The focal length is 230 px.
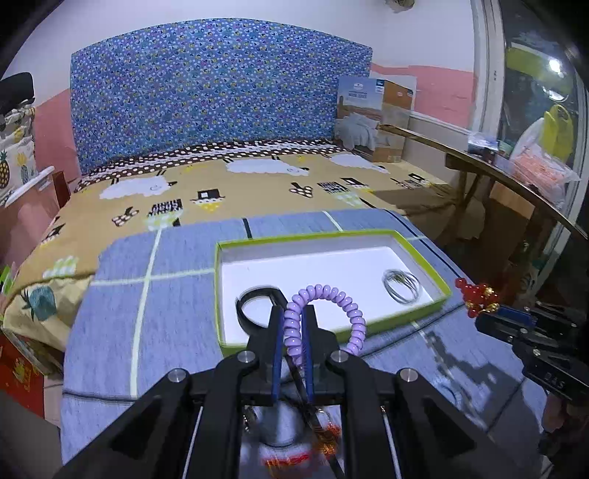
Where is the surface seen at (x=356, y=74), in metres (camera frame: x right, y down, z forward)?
(0.455, -1.250, 1.176)

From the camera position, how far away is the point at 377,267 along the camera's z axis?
0.316m

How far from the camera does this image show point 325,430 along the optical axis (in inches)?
5.44

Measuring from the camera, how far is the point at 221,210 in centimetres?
56.8

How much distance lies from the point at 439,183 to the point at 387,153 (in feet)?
1.209

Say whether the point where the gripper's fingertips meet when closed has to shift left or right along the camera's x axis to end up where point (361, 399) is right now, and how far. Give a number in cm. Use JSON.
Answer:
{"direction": "right", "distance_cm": 2.0}

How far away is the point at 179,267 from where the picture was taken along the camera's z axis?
0.288 meters

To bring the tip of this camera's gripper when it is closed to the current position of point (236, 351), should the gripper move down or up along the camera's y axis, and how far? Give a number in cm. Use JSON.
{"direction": "down", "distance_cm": 4.9}

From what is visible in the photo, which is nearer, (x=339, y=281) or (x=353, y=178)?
(x=339, y=281)

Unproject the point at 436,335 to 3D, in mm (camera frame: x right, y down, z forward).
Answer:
(176, 99, 221)

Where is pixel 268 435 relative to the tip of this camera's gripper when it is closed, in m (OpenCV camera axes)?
(-0.018, 0.110, 0.006)

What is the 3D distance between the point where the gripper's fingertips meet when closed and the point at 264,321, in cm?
10.5

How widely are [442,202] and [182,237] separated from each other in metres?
0.911

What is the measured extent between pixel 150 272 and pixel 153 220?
0.288 m

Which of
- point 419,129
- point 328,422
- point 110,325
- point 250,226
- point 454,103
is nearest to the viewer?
point 328,422

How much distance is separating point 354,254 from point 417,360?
18.4 centimetres

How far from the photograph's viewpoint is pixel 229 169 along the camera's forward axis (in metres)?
0.872

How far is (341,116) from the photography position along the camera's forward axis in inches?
49.56

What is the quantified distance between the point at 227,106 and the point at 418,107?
1.199m

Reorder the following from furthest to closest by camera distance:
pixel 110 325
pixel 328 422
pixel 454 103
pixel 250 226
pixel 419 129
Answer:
pixel 419 129, pixel 454 103, pixel 250 226, pixel 110 325, pixel 328 422

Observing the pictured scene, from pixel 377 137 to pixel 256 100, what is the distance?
73.0cm

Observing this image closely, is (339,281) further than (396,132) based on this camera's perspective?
No

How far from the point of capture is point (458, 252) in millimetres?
908

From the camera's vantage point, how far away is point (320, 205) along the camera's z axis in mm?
629

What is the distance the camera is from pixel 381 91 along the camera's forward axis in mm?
920

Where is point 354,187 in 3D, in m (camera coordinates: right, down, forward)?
(0.233, -0.241, 0.786)

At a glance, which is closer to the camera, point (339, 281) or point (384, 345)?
point (384, 345)
